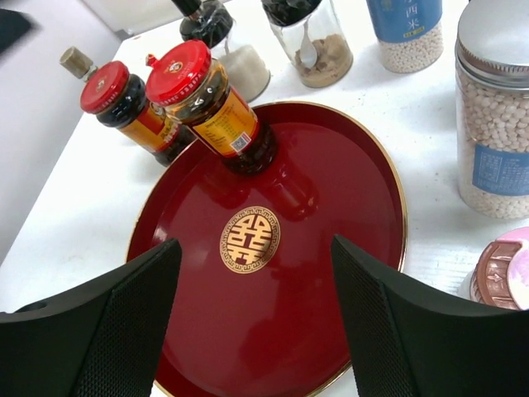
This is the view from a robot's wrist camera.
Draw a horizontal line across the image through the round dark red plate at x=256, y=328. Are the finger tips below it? No.
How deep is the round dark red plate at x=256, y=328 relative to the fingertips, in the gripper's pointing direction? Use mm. 16 millimetres.
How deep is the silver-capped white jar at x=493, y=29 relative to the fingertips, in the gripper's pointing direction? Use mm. 57 millimetres.
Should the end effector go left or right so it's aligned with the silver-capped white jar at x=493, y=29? Right.
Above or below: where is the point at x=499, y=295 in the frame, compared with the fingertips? Below.
